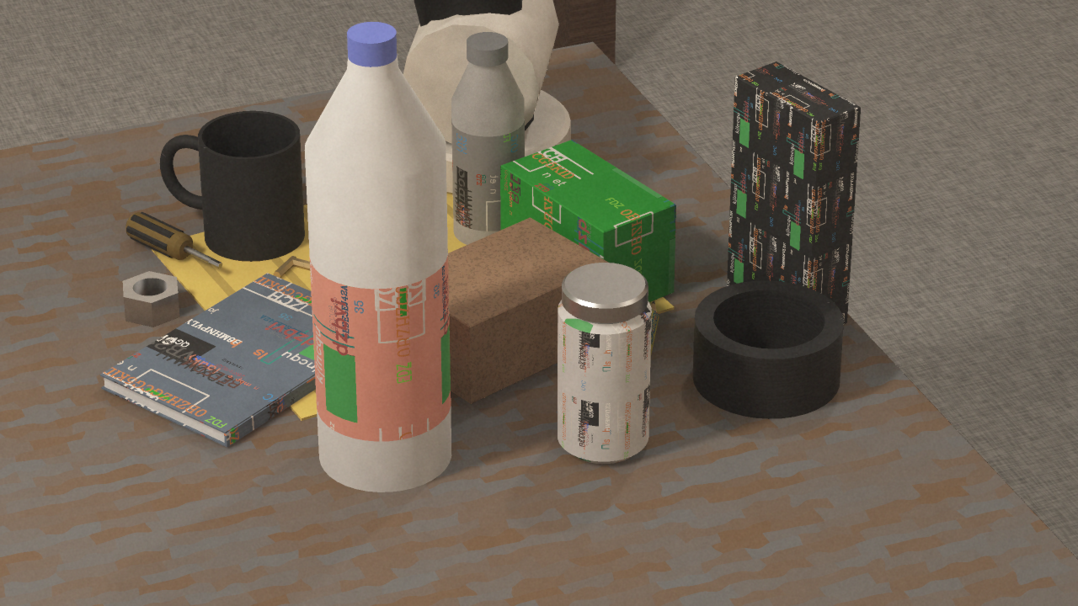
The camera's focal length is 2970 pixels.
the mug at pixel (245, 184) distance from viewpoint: 7.0 feet.
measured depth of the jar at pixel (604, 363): 6.3 feet.
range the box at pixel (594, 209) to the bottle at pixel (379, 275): 0.9 feet.
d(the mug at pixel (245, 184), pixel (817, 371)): 1.5 feet.
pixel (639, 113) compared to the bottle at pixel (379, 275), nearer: The bottle at pixel (379, 275).
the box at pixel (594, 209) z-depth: 6.9 feet.
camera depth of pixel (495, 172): 7.1 feet.
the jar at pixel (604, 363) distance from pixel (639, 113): 1.7 feet.
